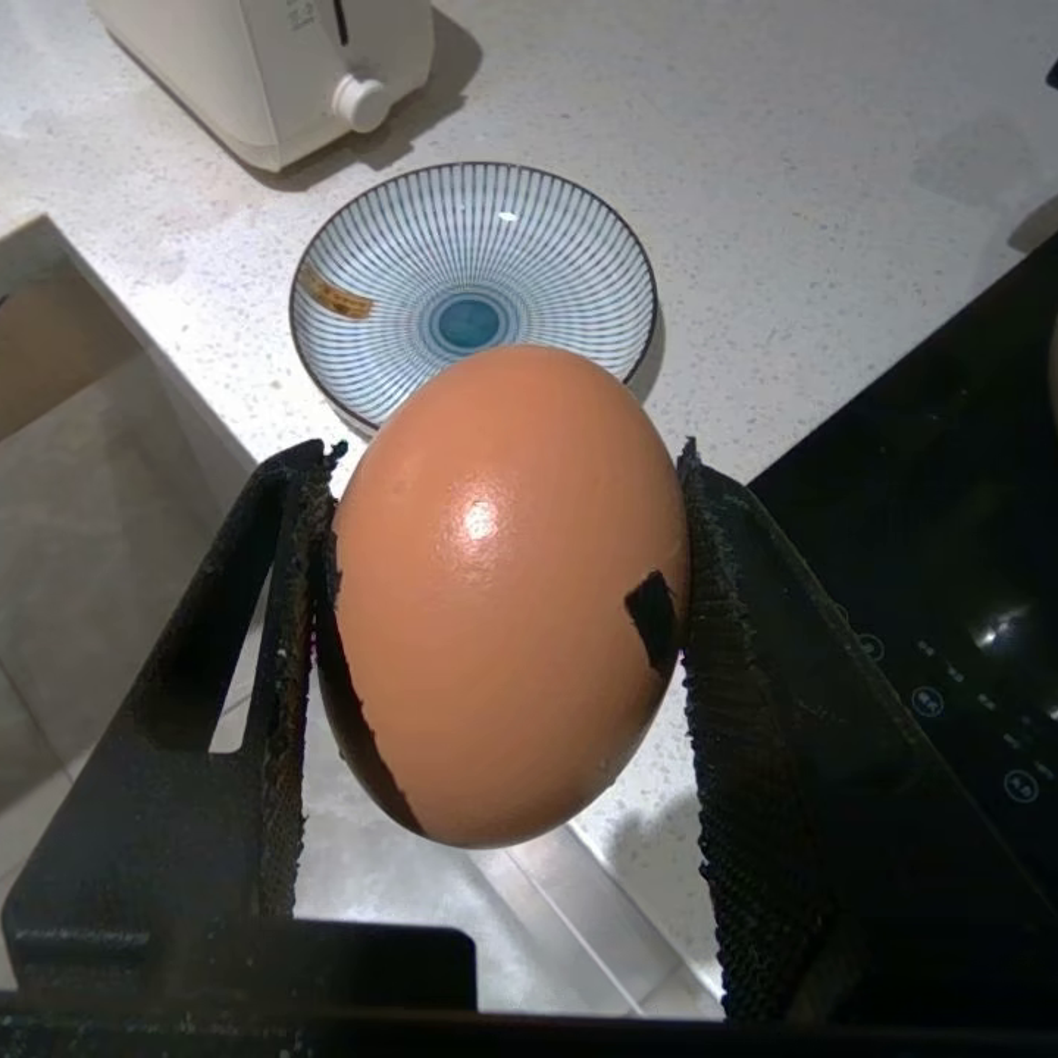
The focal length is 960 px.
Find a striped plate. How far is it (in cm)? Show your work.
Location: (472, 259)
Edge pixels: (292, 320), (642, 251)
Span in pixels = √((642 - 292)² + (320 - 251)²) = 357 px
Real span ≈ 17.9 cm
Depth = focal length · real span / span in pixels = 960 · 17.9 / 357 = 48.1 cm
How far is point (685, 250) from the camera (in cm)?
51.6
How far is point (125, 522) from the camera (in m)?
1.434
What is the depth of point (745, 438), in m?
0.461
